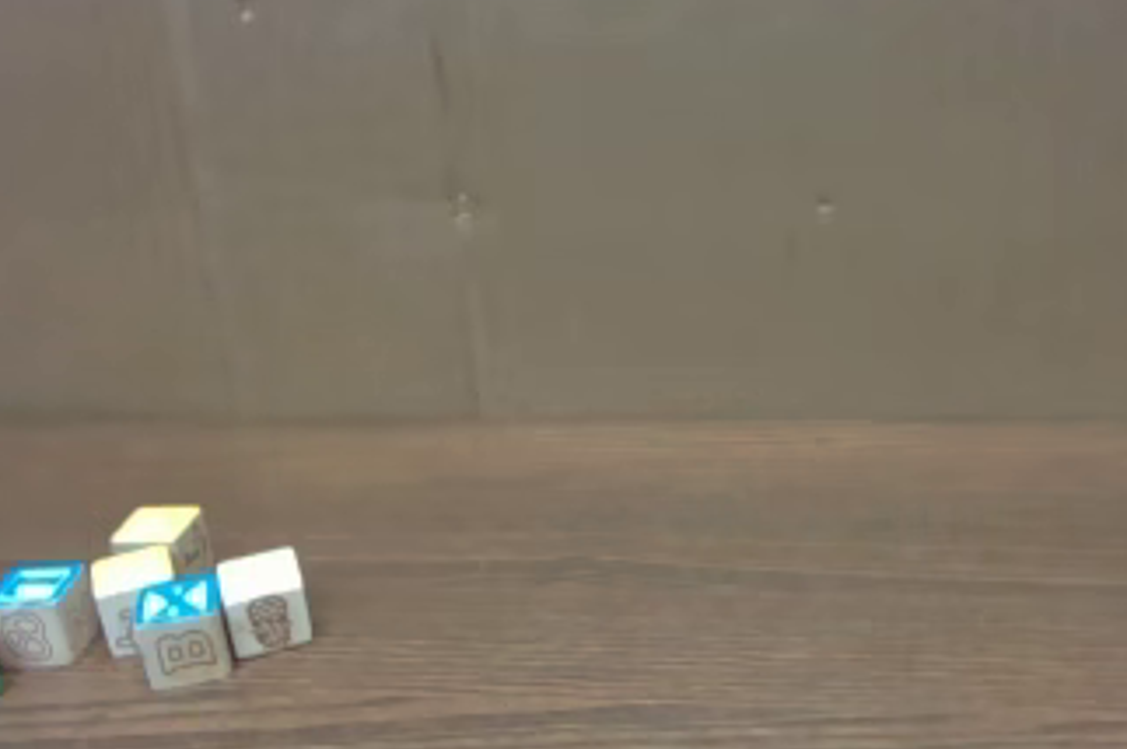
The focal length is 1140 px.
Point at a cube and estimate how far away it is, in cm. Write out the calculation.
Location: (264, 586)
Edges: (253, 554), (274, 650)
Size in the image = √((274 − 253)² + (650 − 554)²) = 98 px
Actual size ≈ 3.9 cm
Depth = focal length × actual size / size in the image = 1140 × 3.9 / 98 = 45.4 cm
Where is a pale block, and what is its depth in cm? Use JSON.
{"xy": [138, 568], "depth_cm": 45.7}
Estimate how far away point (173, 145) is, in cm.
60.4
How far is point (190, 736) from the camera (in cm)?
40.5
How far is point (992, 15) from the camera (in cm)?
52.4
